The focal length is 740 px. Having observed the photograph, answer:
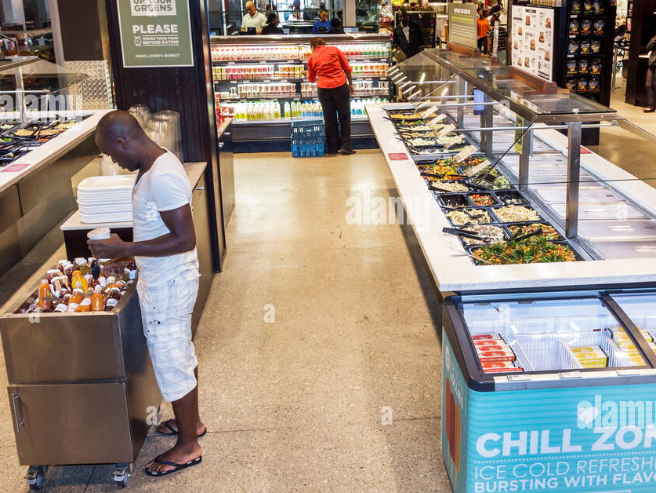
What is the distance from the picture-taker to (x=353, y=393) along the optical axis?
451 centimetres

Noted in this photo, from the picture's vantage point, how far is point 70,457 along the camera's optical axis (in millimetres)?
3687

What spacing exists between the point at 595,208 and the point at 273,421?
2.42 metres

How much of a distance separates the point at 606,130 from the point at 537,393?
10594mm

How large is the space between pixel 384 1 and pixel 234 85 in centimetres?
855

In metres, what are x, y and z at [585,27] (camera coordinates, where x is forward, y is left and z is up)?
(11.47, -4.05, 3.46)

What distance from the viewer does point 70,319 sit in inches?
137

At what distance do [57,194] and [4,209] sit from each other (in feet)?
7.32

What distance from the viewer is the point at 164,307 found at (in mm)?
3606

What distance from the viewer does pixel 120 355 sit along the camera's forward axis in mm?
3539

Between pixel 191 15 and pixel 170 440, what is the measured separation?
353 centimetres

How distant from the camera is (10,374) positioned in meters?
3.57

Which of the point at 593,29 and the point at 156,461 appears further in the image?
the point at 593,29

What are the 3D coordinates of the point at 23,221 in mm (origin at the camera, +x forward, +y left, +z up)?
(7260, 2853, 231)

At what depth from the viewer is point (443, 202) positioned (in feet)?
16.5

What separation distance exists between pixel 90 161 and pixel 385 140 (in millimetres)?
3524

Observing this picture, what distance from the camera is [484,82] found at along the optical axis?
224 inches

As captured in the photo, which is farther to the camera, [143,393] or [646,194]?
[646,194]

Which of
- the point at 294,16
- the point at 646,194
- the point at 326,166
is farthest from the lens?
the point at 294,16

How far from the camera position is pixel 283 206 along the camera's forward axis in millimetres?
8436

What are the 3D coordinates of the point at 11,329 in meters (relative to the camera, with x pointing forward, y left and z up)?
(3.49, 1.42, -0.37)

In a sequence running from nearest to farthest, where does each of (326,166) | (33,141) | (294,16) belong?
(33,141) → (326,166) → (294,16)

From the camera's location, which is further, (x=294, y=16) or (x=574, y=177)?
(x=294, y=16)
